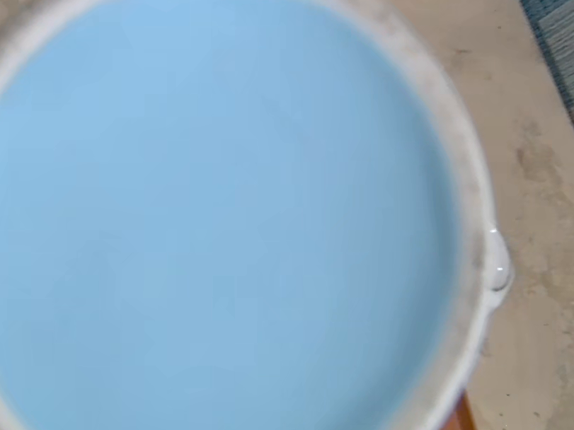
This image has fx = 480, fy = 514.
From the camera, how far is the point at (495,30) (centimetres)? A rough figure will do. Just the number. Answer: 69
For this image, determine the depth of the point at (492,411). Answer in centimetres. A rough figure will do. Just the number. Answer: 46
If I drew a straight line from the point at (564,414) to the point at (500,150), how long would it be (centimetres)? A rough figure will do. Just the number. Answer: 26
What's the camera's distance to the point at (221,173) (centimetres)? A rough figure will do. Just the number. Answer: 5
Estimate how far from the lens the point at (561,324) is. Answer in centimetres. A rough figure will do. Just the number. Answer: 56
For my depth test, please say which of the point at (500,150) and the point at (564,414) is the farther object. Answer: point at (500,150)
